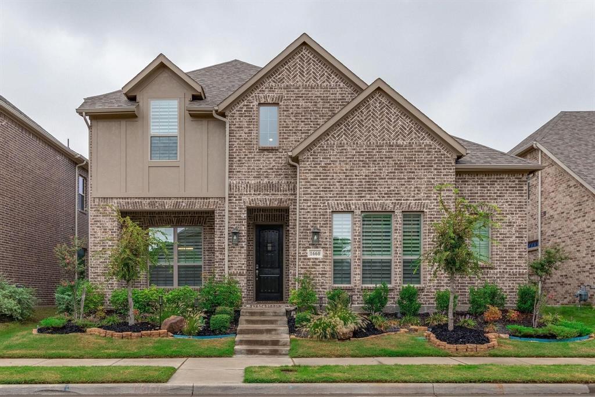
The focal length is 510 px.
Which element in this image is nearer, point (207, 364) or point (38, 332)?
point (207, 364)

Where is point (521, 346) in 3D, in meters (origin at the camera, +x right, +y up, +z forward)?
(4.91, -3.23, 11.21)

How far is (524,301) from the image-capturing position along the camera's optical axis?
14.1 metres

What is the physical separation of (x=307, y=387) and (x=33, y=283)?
529 inches

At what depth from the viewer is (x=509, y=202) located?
1494 centimetres

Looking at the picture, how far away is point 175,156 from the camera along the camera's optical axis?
15.4 metres

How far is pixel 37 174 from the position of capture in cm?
1841

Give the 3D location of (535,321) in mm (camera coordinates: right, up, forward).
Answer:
(5966, -3089, 12836)

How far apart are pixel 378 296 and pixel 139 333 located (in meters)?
6.04

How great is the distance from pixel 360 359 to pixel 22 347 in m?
7.08

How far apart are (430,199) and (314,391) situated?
7.52m

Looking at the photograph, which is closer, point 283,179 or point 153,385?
point 153,385

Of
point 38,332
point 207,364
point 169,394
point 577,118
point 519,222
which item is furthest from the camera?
point 577,118

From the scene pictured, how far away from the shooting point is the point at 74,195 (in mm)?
21656

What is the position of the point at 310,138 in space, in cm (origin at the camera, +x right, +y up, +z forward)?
(35, 162, 1388)

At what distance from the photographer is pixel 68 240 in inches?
830

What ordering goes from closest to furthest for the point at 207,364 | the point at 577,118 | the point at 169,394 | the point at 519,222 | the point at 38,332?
the point at 169,394
the point at 207,364
the point at 38,332
the point at 519,222
the point at 577,118

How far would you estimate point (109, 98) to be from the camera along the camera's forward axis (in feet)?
52.4

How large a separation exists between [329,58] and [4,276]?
11.7m

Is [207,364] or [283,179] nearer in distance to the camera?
[207,364]

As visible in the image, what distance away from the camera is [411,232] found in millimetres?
14172

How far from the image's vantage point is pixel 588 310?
1539 cm

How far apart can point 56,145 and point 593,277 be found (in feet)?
64.0
